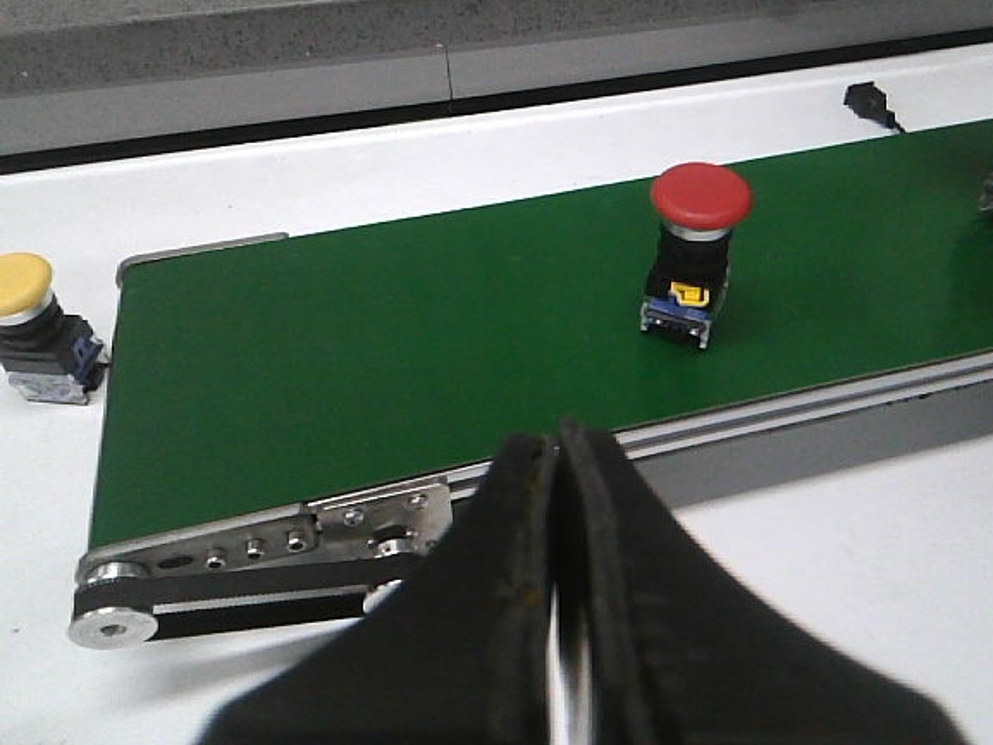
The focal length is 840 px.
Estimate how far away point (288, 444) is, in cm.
33.3
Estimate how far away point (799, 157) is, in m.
0.456
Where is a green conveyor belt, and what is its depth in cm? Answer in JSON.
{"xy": [319, 365], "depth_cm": 36.1}
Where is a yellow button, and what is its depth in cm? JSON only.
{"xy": [24, 272], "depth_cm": 39.3}
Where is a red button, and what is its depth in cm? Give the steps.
Position in the image: (697, 195)
Endpoints: (651, 196), (751, 196)
Size in the image = 751 - 651 = 100 px
Actual size ≈ 3.6 cm
Depth = focal length × actual size / size in the image = 840 × 3.6 / 100 = 30.2 cm
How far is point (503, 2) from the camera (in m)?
0.551
